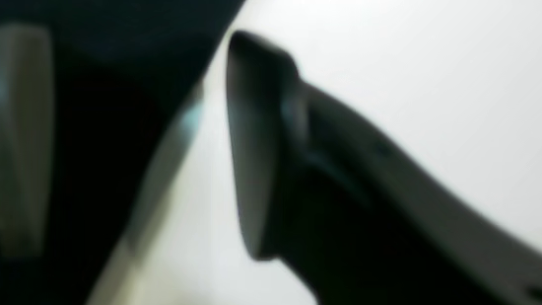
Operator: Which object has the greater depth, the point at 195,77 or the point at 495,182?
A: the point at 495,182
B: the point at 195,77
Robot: A: the point at 495,182
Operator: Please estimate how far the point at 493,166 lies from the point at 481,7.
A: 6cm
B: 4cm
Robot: B: 4cm
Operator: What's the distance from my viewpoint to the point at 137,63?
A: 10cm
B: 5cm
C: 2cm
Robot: A: 10cm
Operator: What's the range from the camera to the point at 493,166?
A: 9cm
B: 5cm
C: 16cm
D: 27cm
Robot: C: 16cm
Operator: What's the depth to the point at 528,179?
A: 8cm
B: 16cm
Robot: B: 16cm
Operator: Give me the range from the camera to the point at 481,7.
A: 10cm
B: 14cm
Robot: B: 14cm
